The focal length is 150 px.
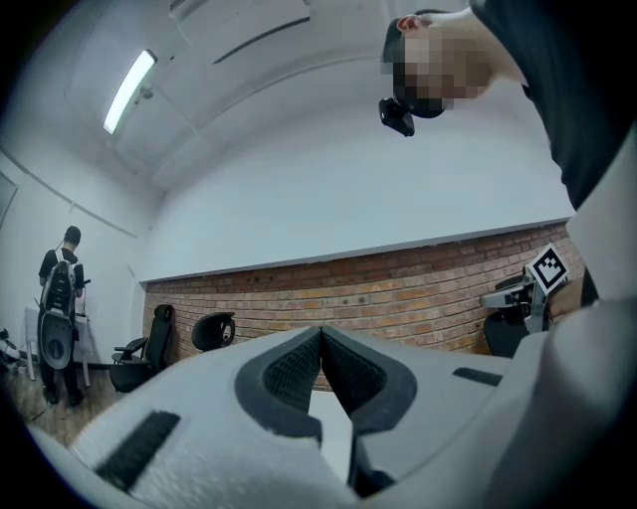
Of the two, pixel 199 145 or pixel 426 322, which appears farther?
pixel 199 145

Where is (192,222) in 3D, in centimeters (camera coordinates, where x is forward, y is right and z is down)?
(110.4, -114.3, -30.0)

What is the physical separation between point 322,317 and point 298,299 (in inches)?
6.57

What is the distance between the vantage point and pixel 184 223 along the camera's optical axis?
114.7 centimetres

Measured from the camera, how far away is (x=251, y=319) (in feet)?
2.71

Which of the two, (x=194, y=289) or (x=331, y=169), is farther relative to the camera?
(x=194, y=289)

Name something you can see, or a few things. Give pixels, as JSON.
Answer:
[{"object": "backpack", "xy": [60, 299]}]

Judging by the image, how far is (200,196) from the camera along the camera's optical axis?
3.932 feet

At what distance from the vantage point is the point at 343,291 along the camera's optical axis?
0.76m

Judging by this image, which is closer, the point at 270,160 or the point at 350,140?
the point at 350,140

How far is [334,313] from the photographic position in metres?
0.73

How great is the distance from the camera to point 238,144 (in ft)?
4.41

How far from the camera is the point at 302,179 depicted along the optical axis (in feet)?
2.97

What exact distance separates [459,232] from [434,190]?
0.873 feet

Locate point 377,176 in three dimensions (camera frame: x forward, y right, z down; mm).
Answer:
(778, 335, -457)

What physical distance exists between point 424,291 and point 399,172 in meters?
0.68

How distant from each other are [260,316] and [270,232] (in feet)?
1.65

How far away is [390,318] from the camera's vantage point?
66.0cm
